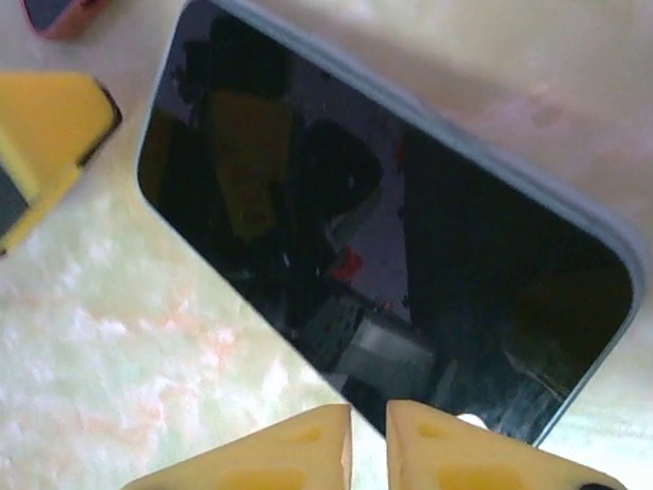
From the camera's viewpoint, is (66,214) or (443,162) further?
(66,214)

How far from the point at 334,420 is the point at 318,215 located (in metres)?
0.076

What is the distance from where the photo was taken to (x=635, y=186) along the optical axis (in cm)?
11.3

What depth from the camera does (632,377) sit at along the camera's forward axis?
0.118m

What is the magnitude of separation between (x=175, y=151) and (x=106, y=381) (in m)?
0.108

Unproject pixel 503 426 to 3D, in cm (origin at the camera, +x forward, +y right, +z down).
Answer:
(12.9, 4.1, 4.2)

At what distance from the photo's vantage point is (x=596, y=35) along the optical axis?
0.113 metres

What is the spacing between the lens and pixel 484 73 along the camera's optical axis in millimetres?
129

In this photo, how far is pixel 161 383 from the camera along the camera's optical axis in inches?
8.36

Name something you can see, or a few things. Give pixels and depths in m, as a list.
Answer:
- grey-edged phone [384,252]: 0.141 m

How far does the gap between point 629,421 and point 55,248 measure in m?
0.224

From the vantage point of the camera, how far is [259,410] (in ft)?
0.604

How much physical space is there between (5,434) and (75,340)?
8.8 centimetres

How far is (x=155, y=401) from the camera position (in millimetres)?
215

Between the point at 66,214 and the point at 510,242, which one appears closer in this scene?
the point at 510,242

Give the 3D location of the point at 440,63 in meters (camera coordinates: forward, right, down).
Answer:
(0.135, 0.028, -0.045)

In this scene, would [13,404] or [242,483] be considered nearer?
[242,483]

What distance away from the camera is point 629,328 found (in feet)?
0.384
